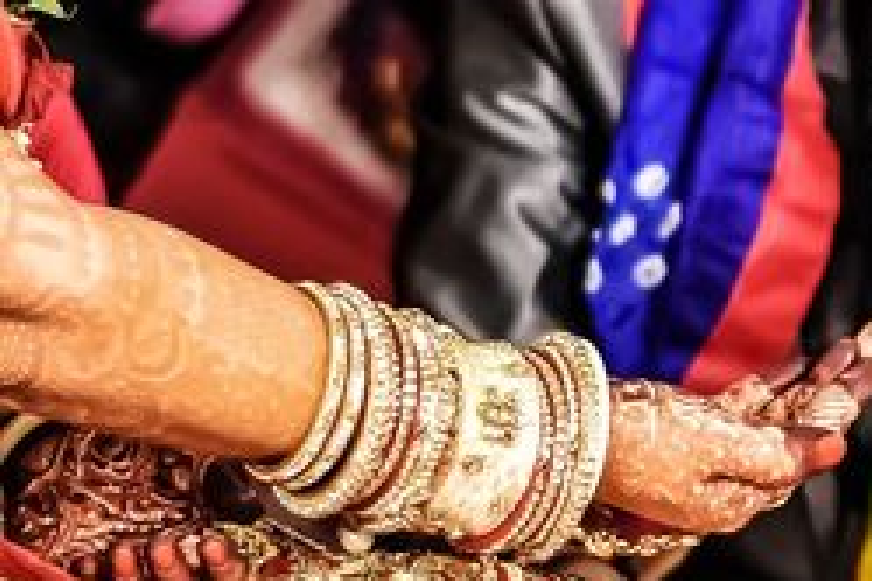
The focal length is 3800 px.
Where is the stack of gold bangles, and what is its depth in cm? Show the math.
Position in the image: (446, 435)
Edge pixels: (316, 418), (604, 456)
Apparent span = sqrt((604 - 316)**2 + (456 - 418)**2) = 290 px
True span ~ 9.4 cm
Distance from the camera = focal length * true span / apparent span = 3800 * 9.4 / 290 = 123.2 cm
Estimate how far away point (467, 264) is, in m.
1.629
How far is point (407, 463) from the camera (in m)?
1.222
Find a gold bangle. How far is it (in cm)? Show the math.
Position in the image: (369, 425)
Edge pixels: (330, 516), (386, 323)
Apparent span = sqrt((386 - 330)**2 + (516 - 323)**2) = 201 px
True span ~ 6.4 cm
Distance from the camera = focal length * true span / apparent span = 3800 * 6.4 / 201 = 121.0 cm
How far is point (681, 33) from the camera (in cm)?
164.9
